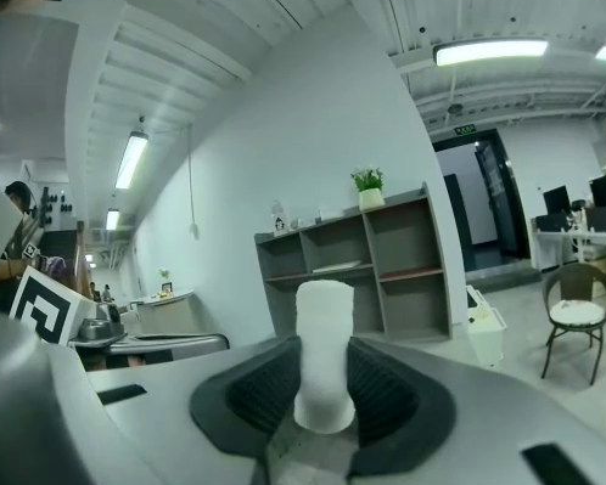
which one closer to camera, the small white cylinder at [324, 350] or point [194, 131]?
It's the small white cylinder at [324, 350].
Depth to point [235, 195], please. I need it in centimeters.
It's 129.8 centimetres away.
Is point [178, 286] or point [241, 89] the nearer one?
The nearer one is point [241, 89].
